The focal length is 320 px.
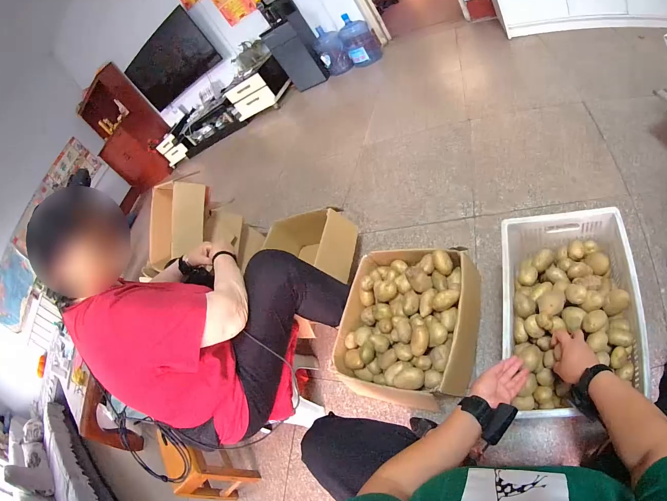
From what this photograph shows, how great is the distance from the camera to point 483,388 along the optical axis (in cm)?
46.9

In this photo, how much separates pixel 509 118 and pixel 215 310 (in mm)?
1518

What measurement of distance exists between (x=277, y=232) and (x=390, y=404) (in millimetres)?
816

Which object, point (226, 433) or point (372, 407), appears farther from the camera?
point (372, 407)

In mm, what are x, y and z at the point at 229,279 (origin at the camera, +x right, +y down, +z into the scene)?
(-254, 71, 740)

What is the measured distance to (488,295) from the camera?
2.927 feet

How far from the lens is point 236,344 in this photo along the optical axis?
72.4cm

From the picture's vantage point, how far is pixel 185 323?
1.930 ft

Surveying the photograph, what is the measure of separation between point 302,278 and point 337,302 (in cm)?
17.4

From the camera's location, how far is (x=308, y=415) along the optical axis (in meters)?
0.883

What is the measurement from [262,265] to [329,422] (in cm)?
40.7

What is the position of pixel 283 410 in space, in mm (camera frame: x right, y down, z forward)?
(-161, 463, 841)

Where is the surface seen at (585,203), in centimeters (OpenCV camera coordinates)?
(87.4, -16.2, 85.0)

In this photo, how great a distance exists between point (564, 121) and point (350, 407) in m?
1.514

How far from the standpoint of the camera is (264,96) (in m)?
2.910

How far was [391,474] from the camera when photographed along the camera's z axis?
1.193 ft

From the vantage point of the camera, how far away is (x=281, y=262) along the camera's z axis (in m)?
0.807

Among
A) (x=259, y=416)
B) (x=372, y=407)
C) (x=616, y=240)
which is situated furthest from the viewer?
(x=372, y=407)

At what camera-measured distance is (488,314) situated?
0.867 metres

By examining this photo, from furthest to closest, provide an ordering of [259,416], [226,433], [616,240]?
[259,416] > [226,433] > [616,240]

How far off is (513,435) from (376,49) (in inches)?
120.11

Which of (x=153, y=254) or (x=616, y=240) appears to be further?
(x=153, y=254)
